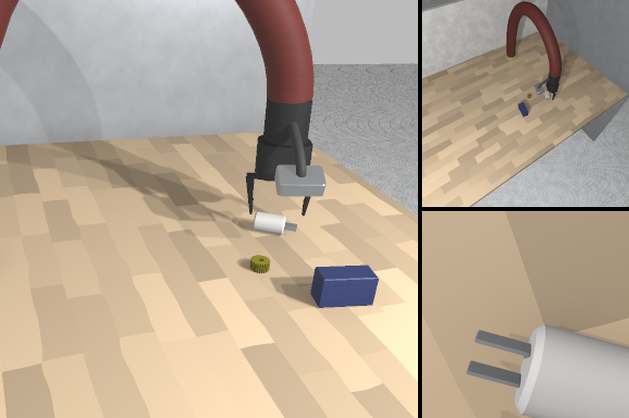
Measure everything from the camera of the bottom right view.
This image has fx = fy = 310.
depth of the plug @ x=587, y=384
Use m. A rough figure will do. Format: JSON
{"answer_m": 0.09}
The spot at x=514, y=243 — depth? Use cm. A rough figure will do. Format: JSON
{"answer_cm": 10}
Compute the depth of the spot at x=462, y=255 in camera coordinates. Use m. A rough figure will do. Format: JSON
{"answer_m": 0.11}
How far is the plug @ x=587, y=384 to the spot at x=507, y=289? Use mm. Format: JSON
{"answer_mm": 42}
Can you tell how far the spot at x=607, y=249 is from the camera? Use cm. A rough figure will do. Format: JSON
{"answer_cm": 10}
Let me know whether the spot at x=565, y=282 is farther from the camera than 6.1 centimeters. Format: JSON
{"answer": true}
